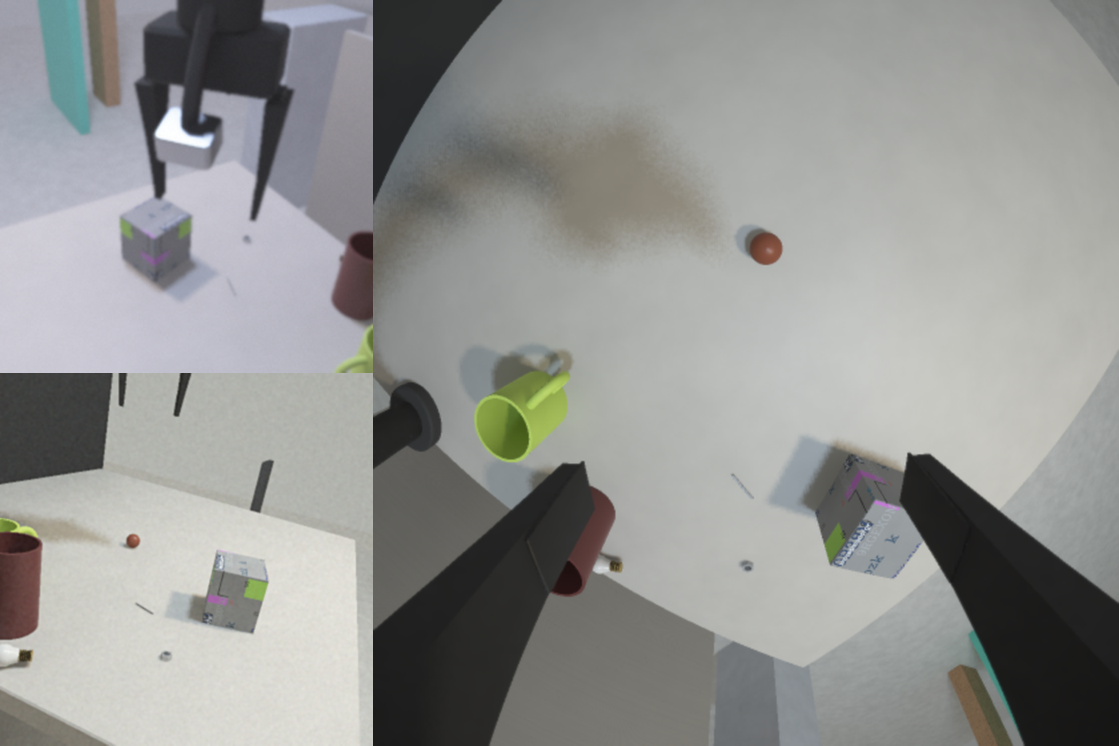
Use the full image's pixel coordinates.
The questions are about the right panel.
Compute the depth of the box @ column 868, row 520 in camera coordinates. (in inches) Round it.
12 in.
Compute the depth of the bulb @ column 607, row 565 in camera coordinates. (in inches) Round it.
16 in.
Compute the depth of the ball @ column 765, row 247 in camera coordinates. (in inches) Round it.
12 in.
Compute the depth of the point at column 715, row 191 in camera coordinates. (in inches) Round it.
13 in.
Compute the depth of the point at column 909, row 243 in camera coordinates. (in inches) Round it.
13 in.
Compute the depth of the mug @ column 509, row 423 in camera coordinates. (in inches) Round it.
14 in.
